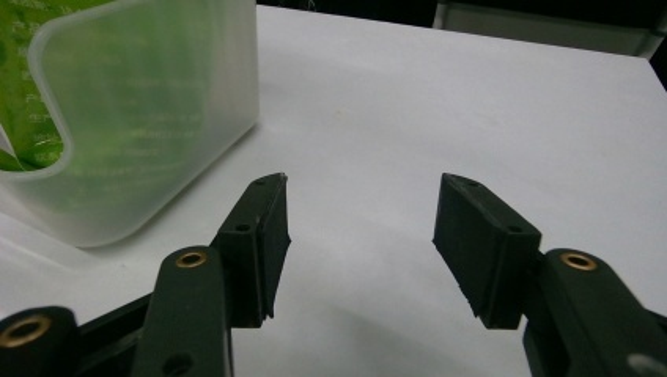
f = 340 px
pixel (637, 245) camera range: 0.16 m
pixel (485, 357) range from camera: 0.12 m
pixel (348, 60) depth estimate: 0.30 m
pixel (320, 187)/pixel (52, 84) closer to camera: Pixel (52, 84)
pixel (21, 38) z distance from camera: 0.10 m
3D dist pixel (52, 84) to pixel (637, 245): 0.23 m
